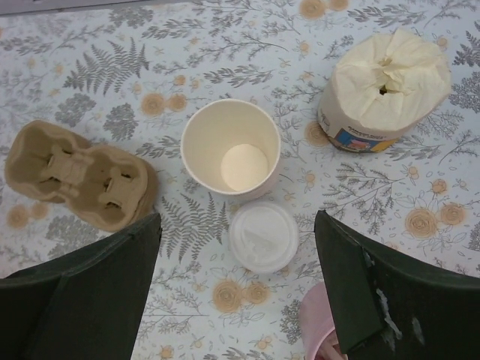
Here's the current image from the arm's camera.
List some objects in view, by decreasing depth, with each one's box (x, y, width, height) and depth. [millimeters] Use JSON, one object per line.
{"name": "brown cardboard cup holder", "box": [5, 121, 153, 111], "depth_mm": 420}
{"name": "white round lid", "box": [230, 201, 69, 73], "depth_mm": 382}
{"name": "toilet paper roll", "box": [318, 29, 134, 123], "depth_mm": 305}
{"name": "white plastic cup", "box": [181, 99, 100, 101], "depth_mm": 298}
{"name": "pink cup", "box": [298, 283, 49, 77], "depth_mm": 289}

